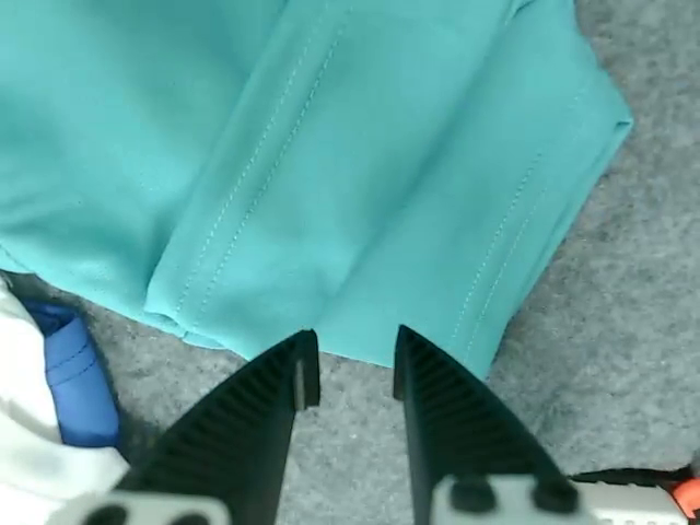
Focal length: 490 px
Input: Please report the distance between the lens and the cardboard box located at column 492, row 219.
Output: I don't see a cardboard box.
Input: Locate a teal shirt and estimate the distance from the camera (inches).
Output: column 328, row 165, 6.1 inches
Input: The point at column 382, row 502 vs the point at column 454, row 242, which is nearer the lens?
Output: The nearer one is the point at column 454, row 242.
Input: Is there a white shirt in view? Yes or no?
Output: Yes.
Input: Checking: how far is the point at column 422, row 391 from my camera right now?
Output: The camera is 4.2 inches from the point at column 422, row 391.
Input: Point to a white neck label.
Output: There isn't a white neck label in this view.
